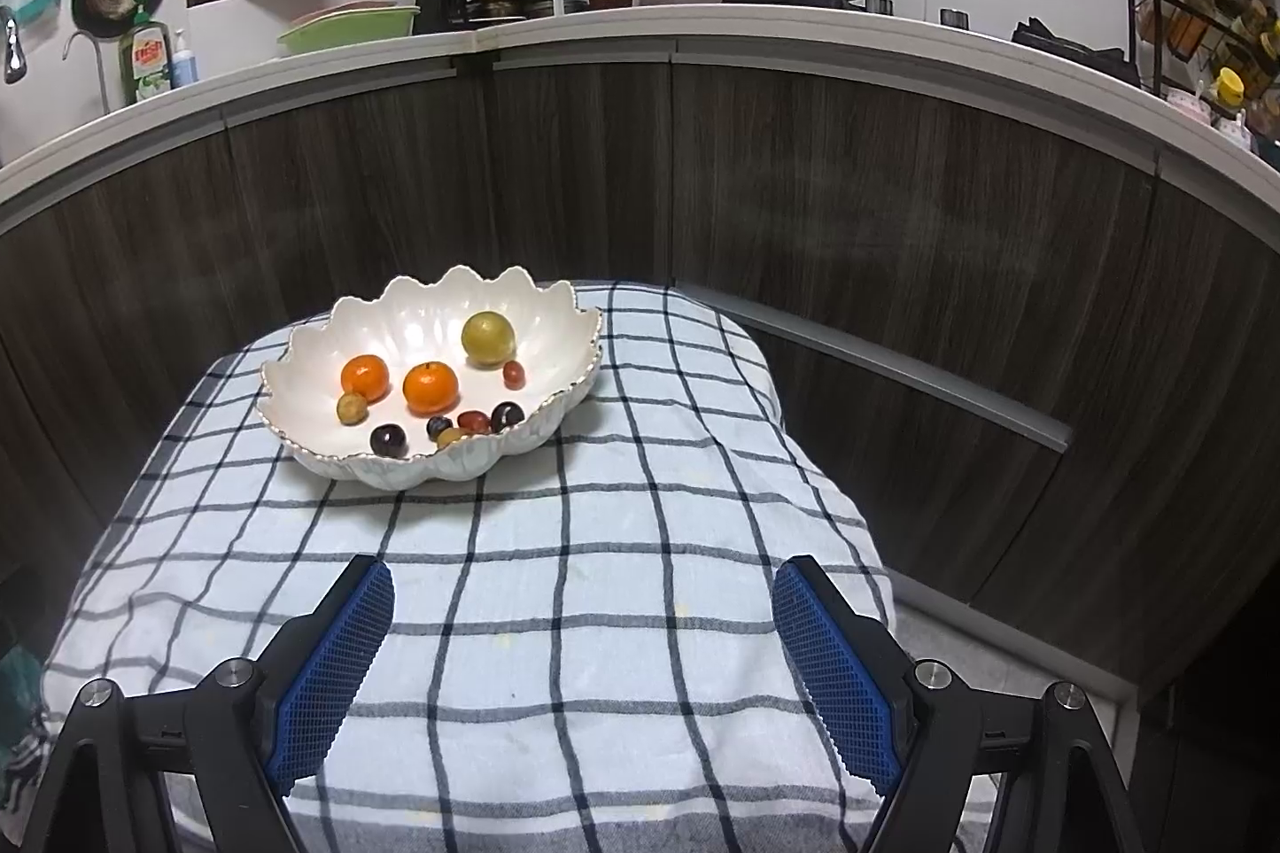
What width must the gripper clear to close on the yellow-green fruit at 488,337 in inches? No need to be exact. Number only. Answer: 2
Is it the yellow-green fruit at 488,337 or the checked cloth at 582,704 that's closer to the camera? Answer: checked cloth
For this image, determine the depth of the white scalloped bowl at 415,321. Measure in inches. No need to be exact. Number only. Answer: 20
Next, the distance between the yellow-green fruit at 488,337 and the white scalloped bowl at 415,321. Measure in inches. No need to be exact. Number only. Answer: 4
